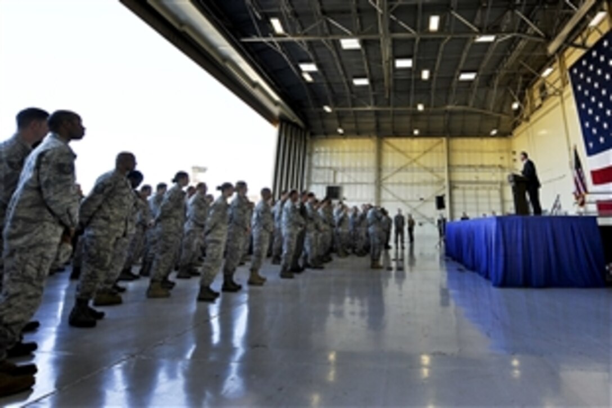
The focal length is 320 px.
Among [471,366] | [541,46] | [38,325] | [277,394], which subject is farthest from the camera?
[541,46]

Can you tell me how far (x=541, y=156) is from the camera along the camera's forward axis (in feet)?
41.0

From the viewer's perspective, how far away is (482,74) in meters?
11.7

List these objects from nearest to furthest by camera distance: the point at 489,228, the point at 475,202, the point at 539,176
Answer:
the point at 489,228, the point at 539,176, the point at 475,202

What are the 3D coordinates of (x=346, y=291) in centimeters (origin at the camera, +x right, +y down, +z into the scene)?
(48, 104, 384)

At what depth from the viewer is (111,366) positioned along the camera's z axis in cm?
163

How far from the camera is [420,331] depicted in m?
2.26

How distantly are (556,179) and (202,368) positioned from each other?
43.8ft

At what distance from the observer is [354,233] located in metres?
10.5

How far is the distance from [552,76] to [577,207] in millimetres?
4835

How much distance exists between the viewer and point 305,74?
1191cm

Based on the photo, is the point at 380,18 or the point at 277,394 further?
the point at 380,18

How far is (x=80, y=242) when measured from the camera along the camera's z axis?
14.8ft

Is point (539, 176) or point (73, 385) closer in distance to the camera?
point (73, 385)

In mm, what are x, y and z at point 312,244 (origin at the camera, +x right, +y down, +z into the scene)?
(131, 820, 6559)

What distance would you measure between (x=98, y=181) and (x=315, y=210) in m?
4.38

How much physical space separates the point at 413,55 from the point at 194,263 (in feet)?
29.9

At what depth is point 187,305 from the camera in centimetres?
302

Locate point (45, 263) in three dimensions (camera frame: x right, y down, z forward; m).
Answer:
(-1.25, 0.28, 1.56)

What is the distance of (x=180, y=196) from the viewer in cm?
381

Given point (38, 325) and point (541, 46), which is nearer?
point (38, 325)

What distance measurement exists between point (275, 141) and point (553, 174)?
36.1ft

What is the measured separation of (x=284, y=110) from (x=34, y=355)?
1347 centimetres
